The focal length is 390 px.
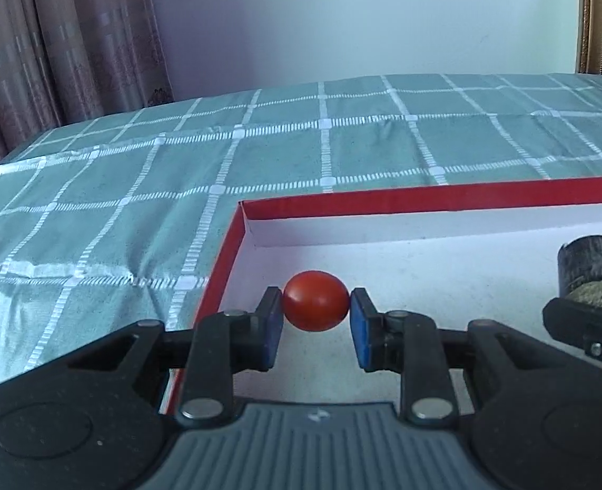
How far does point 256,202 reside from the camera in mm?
235

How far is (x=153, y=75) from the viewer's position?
3.702 ft

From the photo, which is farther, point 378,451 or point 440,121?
point 440,121

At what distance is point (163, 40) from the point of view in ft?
3.535

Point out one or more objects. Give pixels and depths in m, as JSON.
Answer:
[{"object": "tray", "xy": [435, 231], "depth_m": 0.232}, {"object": "tomato", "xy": [316, 300], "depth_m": 0.145}]

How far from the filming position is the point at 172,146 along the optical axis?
0.400 m

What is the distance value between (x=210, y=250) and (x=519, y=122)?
33.7 cm

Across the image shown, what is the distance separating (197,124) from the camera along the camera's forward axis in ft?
1.472

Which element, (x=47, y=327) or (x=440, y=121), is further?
(x=440, y=121)

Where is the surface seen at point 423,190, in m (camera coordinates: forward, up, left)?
(0.223, 0.031, -0.073)

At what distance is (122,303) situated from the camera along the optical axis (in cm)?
22.6

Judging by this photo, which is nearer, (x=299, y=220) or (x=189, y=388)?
(x=189, y=388)

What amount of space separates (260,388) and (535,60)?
41.63 inches

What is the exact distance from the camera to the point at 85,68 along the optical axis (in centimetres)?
78.9

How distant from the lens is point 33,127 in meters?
0.688

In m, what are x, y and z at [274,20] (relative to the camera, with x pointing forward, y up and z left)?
(0.964, 0.618, 0.080)

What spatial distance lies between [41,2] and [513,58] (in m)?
1.209

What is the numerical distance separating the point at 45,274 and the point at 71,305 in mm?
53
